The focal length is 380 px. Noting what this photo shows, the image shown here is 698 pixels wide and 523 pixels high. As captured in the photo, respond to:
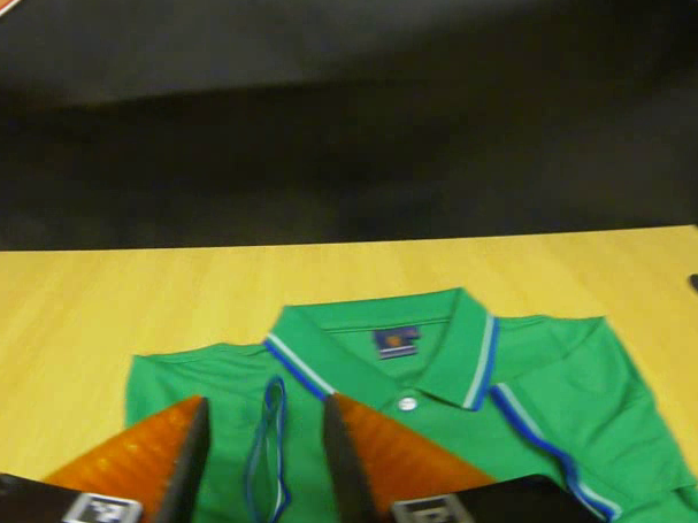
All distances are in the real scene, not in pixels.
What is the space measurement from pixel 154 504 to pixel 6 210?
18.16 inches

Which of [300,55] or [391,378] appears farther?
[300,55]

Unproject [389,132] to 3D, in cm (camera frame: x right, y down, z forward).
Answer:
(4.3, -12.9, 31.6)

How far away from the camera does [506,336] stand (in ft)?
0.826

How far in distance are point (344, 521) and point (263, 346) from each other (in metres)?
0.167

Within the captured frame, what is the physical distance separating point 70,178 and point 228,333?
263mm

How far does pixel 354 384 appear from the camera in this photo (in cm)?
21.0

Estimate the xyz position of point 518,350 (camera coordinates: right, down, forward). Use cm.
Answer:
(12.5, 6.8, 23.8)

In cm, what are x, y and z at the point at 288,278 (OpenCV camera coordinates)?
(-5.3, 1.7, 31.9)

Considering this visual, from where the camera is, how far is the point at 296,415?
191 mm

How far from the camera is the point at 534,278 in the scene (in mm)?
327

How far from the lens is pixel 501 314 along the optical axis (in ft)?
0.934

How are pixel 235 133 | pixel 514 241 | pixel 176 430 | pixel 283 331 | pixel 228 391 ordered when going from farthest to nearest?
pixel 514 241
pixel 235 133
pixel 283 331
pixel 228 391
pixel 176 430

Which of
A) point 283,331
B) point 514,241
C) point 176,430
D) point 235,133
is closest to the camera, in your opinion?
point 176,430

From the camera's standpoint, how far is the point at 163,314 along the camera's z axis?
263mm

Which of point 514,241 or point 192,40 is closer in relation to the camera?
point 192,40

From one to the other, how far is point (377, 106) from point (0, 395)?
404mm

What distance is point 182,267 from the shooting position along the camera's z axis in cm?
32.4

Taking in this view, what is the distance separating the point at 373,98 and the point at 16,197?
1.360 feet

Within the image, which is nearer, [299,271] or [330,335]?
[330,335]

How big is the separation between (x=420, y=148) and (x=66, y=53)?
349mm

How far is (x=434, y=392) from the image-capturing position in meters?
0.206

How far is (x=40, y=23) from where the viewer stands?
7.25 inches
